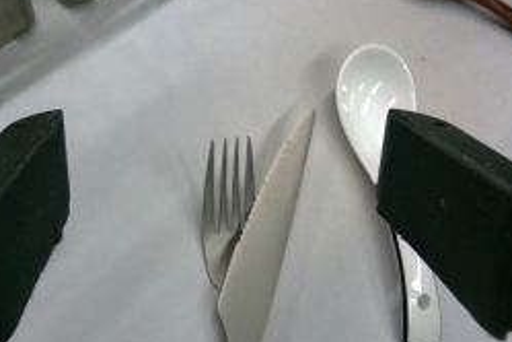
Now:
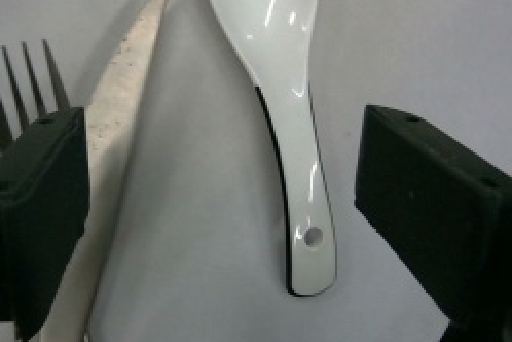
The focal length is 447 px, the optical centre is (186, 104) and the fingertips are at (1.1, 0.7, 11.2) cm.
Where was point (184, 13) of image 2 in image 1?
[318, 128]
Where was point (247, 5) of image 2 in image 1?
[366, 127]
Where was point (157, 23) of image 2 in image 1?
[307, 132]
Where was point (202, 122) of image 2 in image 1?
[334, 207]
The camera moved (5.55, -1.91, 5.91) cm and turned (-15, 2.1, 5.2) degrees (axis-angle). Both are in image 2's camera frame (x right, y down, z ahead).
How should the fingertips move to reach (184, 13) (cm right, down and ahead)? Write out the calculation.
Match in image 1: (318, 128)
Lens distortion: small
With the camera's turn undone = (318, 128) rotated by (15, -2.1, -5.2) degrees = (299, -2)
Disparity in x = 299 - 184 = 115 px
Pixels from centre = 299 - 186 = 113 px
Depth = (focal length * move right - pixels from centre * move ahead) / disparity = (447 * 5.55 - 113 * 5.91) / 115 = (2480.85 - 667.83) / 115 = 1813.02 / 115 = 15.8 cm
Right of the camera = (x - centre x) * depth / focal length = (184 - 186) * 15.8 / 447 = -0.1 cm
Down from the camera = (y - centre y) * depth / focal length = (13 - 104) * 15.8 / 447 = -3.2 cm
Offset = (right, down, depth) - fingertips = (-0.1, -3.2, 15.8) - (1.1, 0.7, 11.2) = (-1.2, -3.9, 4.6) cm
Would closing now pinch that exact spot? no
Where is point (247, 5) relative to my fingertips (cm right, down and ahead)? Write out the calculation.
Match in image 1: (366, 127)
Lens distortion: small
With the camera's turn undone = (366, 127) rotated by (15, -2.1, -5.2) degrees = (348, -7)
Disparity in x = 348 - 247 = 101 px
Pixels from centre = 348 - 186 = 162 px
Depth = (focal length * move right - pixels from centre * move ahead) / disparity = (447 * 5.55 - 162 * 5.91) / 101 = (2480.85 - 957.42) / 101 = 1523.43 / 101 = 15.1 cm
Right of the camera = (x - centre x) * depth / focal length = (247 - 186) * 15.1 / 447 = 2.1 cm
Down from the camera = (y - centre y) * depth / focal length = (5 - 104) * 15.1 / 447 = -3.3 cm
Offset = (right, down, depth) - fingertips = (2.1, -3.3, 15.1) - (1.1, 0.7, 11.2) = (1.0, -4.0, 3.9) cm
Would closing now pinch that exact spot? no
